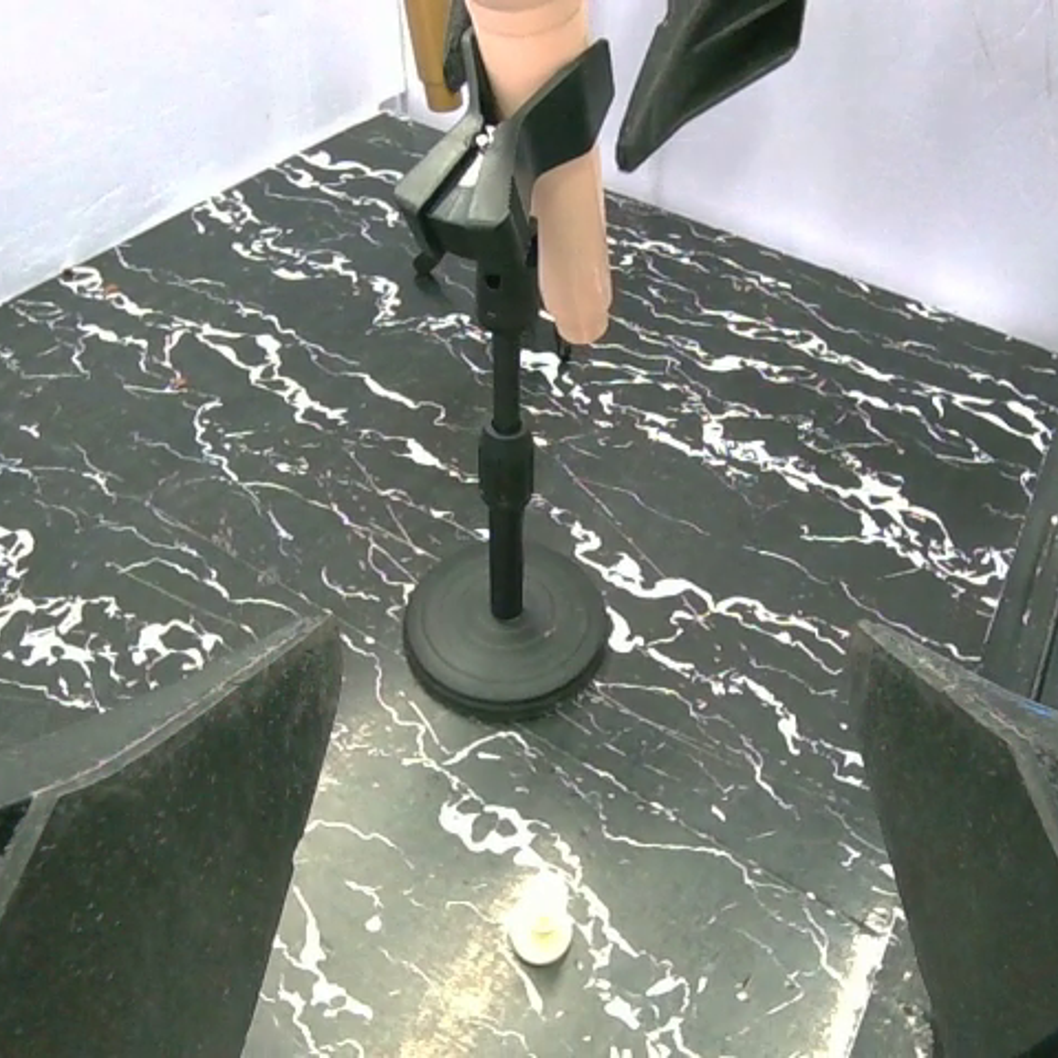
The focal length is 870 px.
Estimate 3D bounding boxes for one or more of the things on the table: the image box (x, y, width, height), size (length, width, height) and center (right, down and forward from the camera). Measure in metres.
- small white round object: [507, 875, 68, 93]; [0.038, 0.026, 0.016]; [0.005, 0.166, 0.367] m

